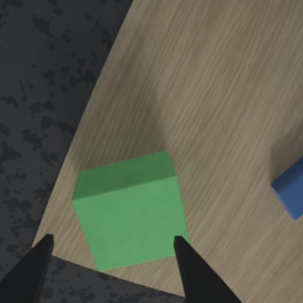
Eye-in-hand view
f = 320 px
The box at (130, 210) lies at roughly 18.3 cm from the camera.
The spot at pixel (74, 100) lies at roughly 20.2 cm from the camera.
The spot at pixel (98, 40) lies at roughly 19.0 cm from the camera.
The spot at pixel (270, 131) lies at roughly 22.1 cm from the camera.
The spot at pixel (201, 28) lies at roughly 19.3 cm from the camera.
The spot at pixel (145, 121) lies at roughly 21.0 cm from the camera.
